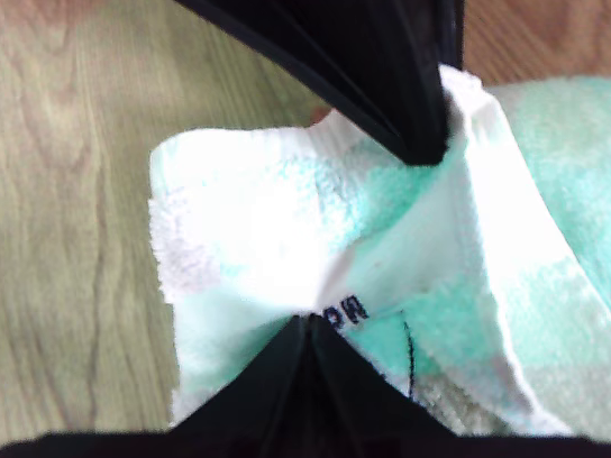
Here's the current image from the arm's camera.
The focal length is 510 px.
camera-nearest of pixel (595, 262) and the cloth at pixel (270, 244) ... Pixel (595, 262)
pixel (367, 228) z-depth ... 12 centimeters
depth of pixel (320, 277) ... 13 centimeters
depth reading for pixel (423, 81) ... 9 centimeters
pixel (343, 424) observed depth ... 8 centimeters
